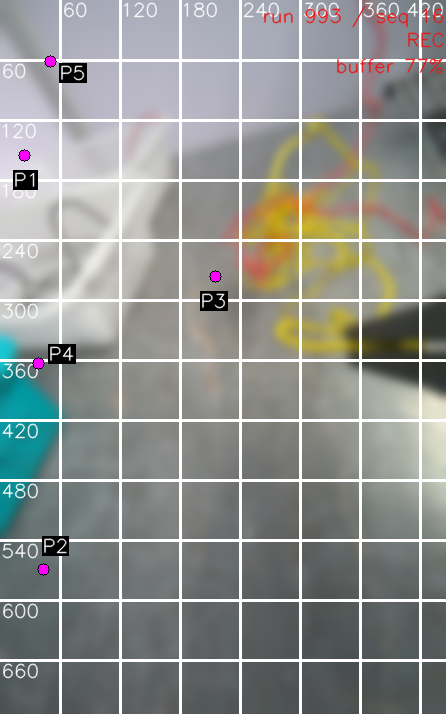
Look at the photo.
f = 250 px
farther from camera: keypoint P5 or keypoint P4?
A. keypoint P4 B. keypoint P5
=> B
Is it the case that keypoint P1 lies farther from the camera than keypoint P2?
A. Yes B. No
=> A
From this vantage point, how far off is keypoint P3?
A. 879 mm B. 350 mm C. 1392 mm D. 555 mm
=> B
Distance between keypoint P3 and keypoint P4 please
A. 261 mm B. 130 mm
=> A
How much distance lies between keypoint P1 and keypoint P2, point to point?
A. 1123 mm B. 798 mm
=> B
